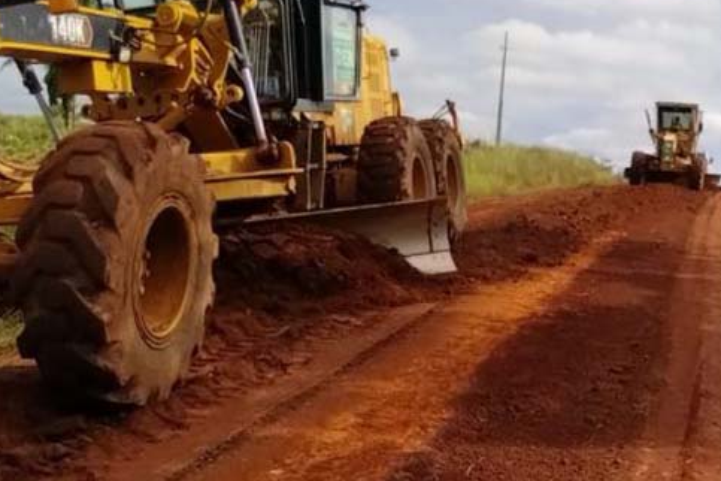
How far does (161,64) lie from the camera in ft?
22.3

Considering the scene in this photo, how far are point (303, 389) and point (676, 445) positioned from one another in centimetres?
185

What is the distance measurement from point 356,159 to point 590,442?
5.19 meters

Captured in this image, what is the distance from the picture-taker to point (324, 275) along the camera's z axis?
300 inches

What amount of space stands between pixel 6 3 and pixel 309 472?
9.46ft

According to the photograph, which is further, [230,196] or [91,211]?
[230,196]

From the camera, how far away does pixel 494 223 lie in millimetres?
13896

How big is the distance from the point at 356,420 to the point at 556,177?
25.4m

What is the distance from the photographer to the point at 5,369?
5684 millimetres

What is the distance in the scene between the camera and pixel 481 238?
11.5 m

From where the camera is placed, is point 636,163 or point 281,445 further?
point 636,163

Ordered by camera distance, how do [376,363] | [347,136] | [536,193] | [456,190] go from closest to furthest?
[376,363]
[347,136]
[456,190]
[536,193]

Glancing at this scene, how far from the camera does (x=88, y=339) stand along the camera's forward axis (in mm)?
4352

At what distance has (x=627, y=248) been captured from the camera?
11.3 metres

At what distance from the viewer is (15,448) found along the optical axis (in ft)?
14.2

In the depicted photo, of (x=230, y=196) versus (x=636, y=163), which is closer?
(x=230, y=196)

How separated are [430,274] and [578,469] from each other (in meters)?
4.25

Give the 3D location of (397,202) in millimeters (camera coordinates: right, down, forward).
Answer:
(296, -301, 8253)

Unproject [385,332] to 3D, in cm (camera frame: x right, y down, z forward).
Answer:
(16, 57, 664)

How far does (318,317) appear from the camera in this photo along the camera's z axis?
23.1ft

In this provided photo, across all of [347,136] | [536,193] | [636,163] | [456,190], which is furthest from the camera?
[636,163]

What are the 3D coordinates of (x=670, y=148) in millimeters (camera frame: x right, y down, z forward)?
(8544, -2518, 28403)

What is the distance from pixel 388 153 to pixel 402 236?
99 centimetres
